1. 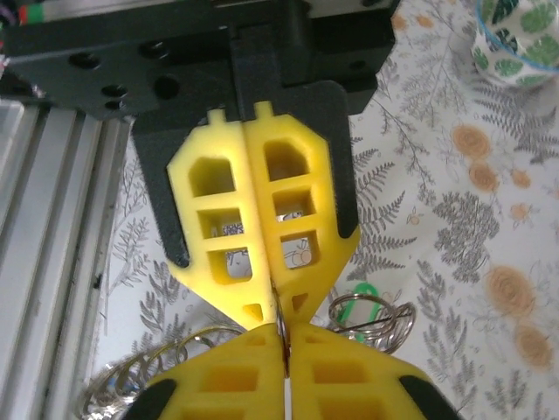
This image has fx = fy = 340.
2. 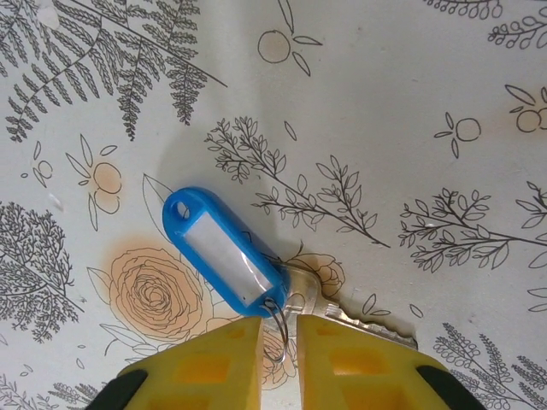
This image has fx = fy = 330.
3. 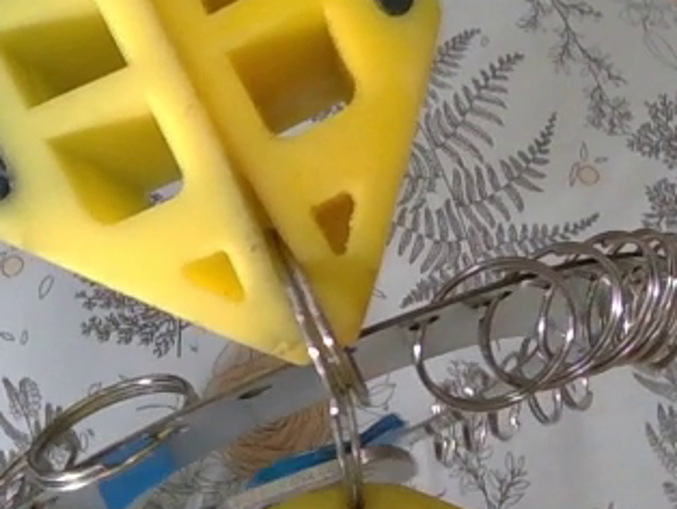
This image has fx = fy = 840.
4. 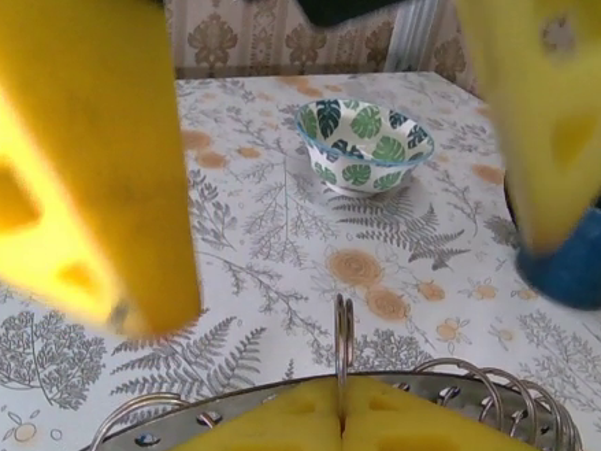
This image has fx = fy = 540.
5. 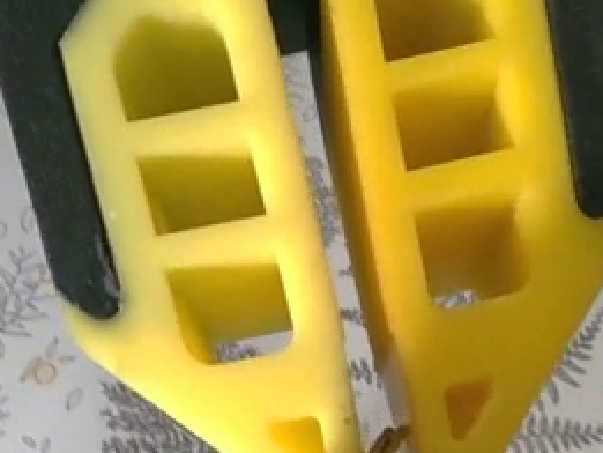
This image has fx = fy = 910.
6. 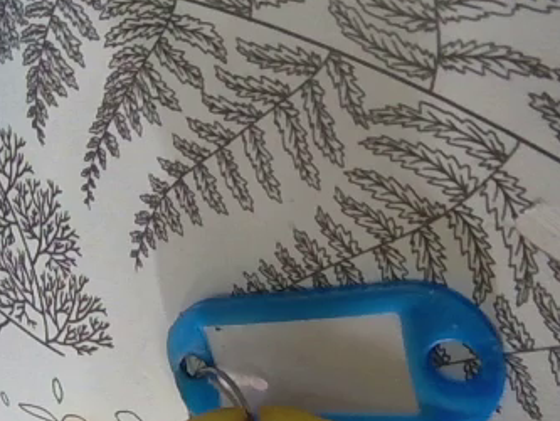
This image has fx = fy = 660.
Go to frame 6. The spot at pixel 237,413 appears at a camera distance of 8.8 cm.
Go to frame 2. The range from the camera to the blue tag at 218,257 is 10.4 cm.
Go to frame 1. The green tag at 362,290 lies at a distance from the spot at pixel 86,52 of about 22.9 cm.
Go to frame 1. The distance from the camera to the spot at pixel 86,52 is 7.8 cm.
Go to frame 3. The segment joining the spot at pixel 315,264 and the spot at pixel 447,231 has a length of 21.0 cm.
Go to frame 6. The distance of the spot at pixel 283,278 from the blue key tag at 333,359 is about 1.3 cm.
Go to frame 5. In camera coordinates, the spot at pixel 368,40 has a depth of 8.8 cm.
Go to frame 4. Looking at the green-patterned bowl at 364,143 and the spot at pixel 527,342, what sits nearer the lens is the spot at pixel 527,342.
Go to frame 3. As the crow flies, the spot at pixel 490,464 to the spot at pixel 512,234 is 7.9 cm.
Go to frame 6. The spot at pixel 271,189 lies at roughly 8.9 cm from the camera.
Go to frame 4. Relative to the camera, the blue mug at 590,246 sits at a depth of 35.2 cm.
